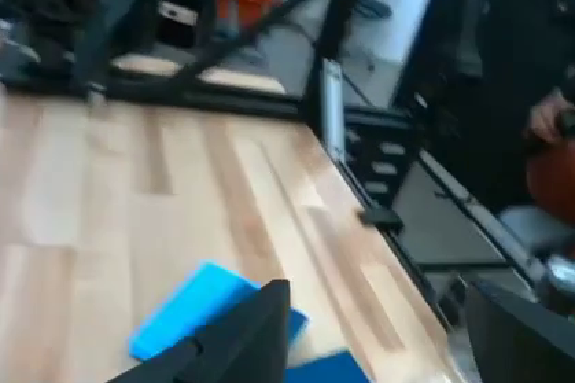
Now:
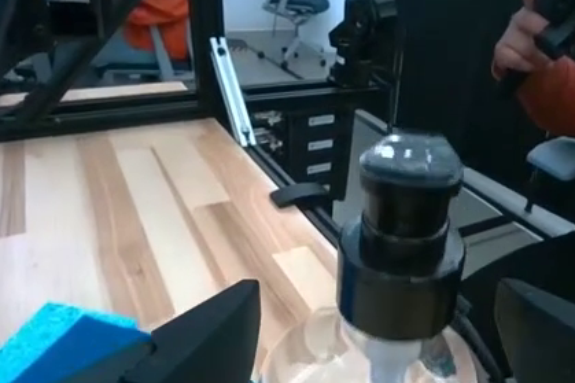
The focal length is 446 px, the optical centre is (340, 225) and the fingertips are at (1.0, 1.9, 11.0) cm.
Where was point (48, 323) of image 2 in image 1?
[212, 278]
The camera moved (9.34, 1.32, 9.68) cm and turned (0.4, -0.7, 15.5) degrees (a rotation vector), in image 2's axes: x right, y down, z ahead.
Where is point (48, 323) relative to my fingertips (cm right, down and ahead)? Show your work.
In image 1: (212, 278)
Lens distortion: small
Corrected for the turn = (212, 278) rotated by (-0.4, 0.7, -15.5) degrees = (237, 312)
Disparity in x = 237 - 48 = 189 px
Pixels from centre = 237 - 340 = -103 px
Depth = (focal length * move right - pixels from centre * move ahead) / disparity = (446 * 9.34 - (-103) * 9.68) / 189 = (4165.64 - (-997.04)) / 189 = 5162.68 / 189 = 27.3 cm
Right of the camera ~ -18.1 cm
Down from the camera ~ 6.1 cm
Offset = (right, down, depth) - fingertips = (-18.1, 6.1, 27.3) - (1.0, 1.9, 11.0) = (-19.1, 4.2, 16.3) cm
If I closed now, would that point be between the fingertips? no
